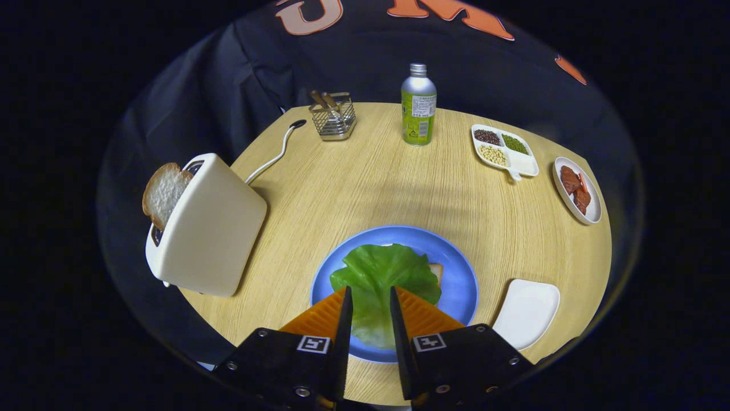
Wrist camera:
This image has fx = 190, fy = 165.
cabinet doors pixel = can't see any cabinet doors
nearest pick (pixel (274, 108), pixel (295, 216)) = pixel (295, 216)
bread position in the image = (436, 273)
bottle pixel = (418, 105)
